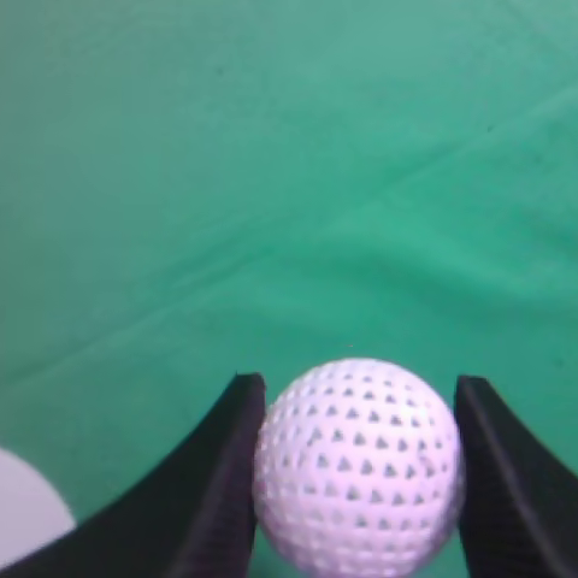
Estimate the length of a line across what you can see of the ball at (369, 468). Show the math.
True size ≈ 3.3 cm
Opposite edges: (255, 468), (459, 468)
Size in the image = 459 − 255 = 204 px
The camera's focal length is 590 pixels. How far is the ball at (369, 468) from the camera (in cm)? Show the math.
Depth = focal length × true size / size in the image = 590 × 3.3 / 204 = 9.5 cm
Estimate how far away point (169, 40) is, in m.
0.194
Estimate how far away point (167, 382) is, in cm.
21.1
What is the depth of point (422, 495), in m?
0.091
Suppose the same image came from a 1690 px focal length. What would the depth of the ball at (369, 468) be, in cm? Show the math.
Depth = focal length × true size / size in the image = 1690 × 3.3 / 204 = 27.3 cm
